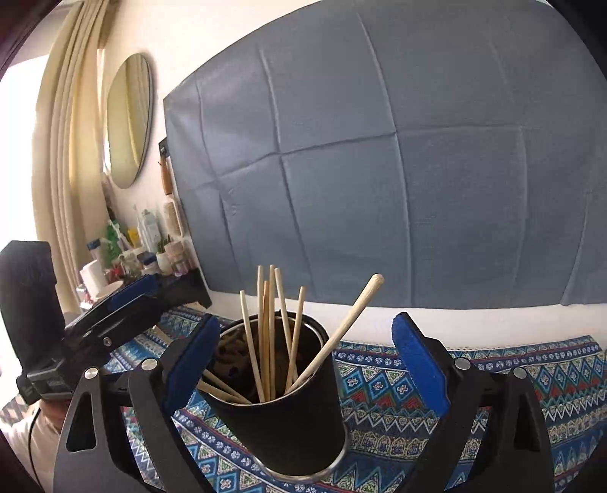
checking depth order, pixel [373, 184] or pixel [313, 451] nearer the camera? pixel [313, 451]
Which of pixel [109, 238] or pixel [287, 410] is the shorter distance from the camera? pixel [287, 410]
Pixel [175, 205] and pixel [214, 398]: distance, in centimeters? 61.8 cm
